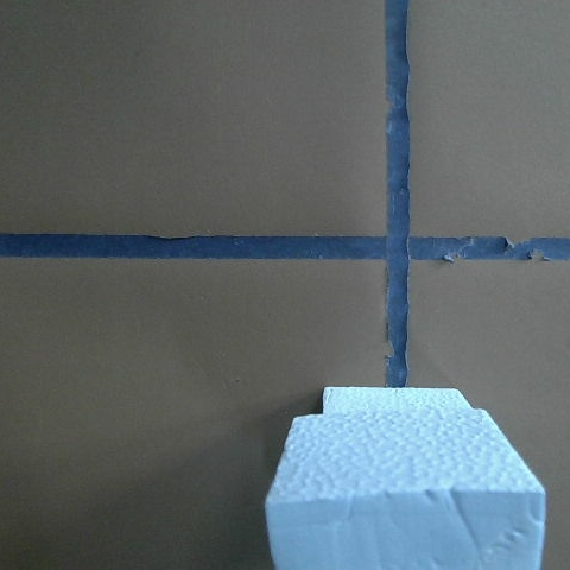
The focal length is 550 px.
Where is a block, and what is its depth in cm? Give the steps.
Position in the image: (423, 489)
Edges: (274, 480), (537, 480)
Size in the image = 537 − 274 = 263 px
True size ≈ 6.2 cm
Distance from the camera = focal length × true size / size in the image = 550 × 6.2 / 263 = 13.0 cm
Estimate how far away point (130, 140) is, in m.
0.228
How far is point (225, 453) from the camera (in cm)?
24.1
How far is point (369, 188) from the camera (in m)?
0.235
